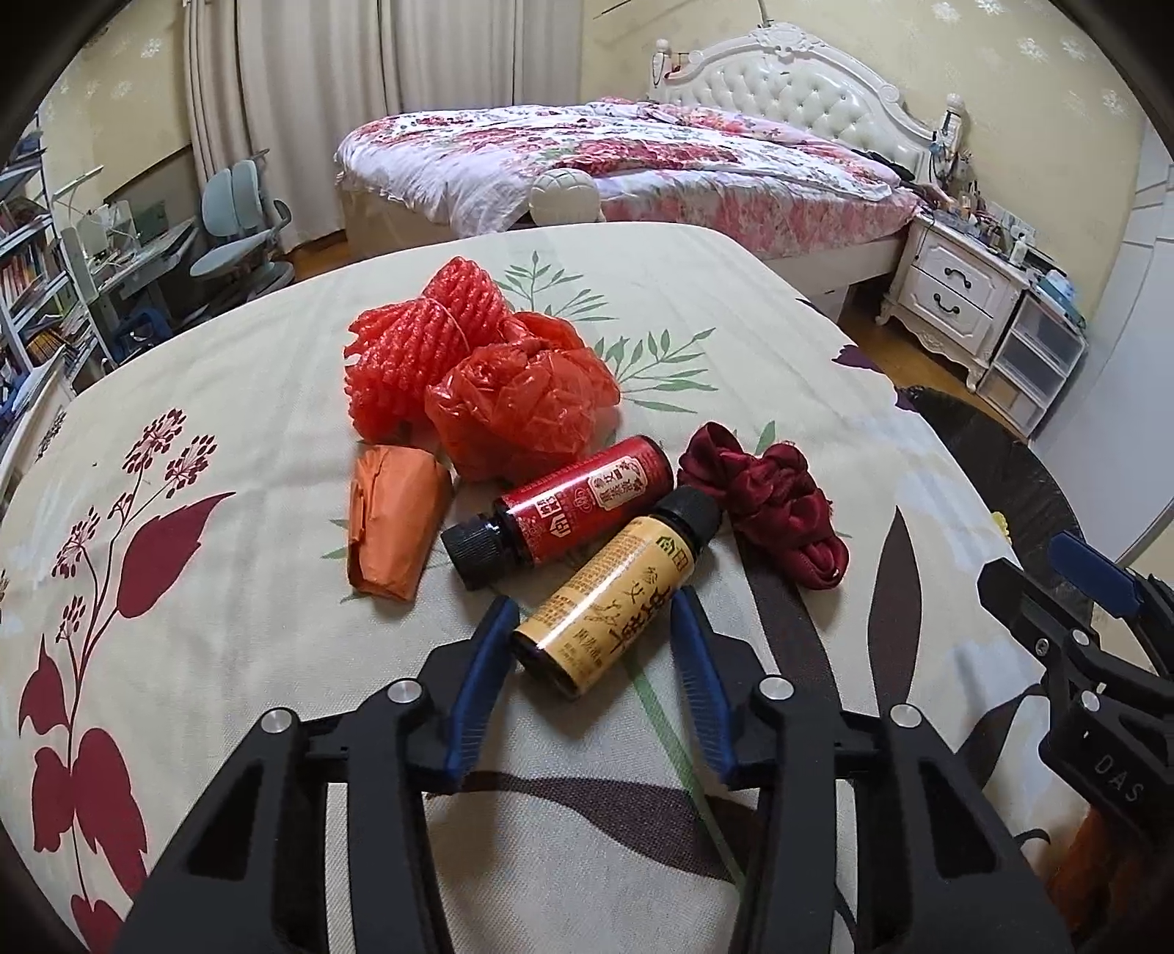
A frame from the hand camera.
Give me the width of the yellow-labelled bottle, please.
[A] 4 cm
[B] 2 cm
[B]
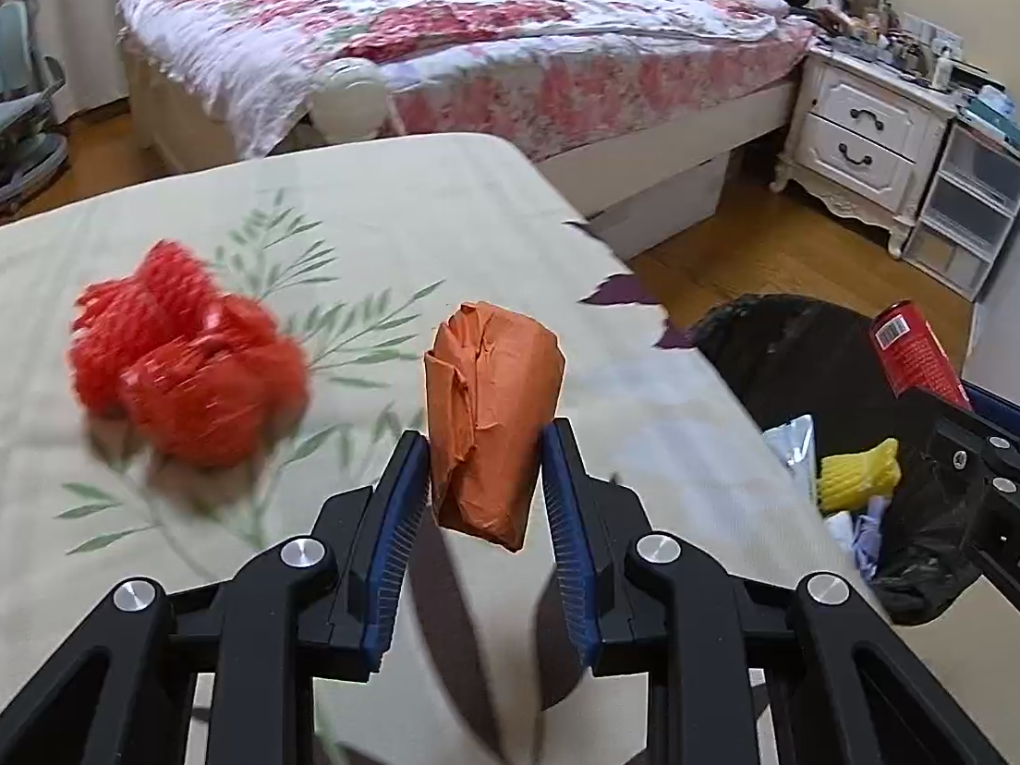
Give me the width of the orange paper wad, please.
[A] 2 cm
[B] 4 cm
[A]
